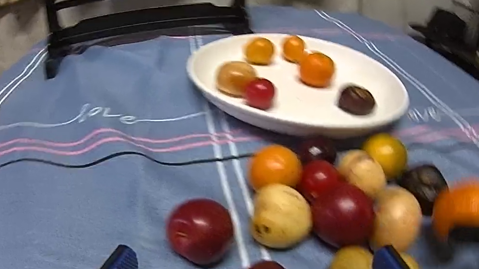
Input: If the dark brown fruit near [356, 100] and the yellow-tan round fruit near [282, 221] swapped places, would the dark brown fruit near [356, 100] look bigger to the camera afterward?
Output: yes
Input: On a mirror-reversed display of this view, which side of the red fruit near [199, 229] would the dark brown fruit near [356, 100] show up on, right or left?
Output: left
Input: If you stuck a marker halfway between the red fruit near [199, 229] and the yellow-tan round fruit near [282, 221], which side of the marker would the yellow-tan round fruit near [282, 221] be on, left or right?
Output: right
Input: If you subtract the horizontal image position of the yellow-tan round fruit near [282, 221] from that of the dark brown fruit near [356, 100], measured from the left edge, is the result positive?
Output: yes
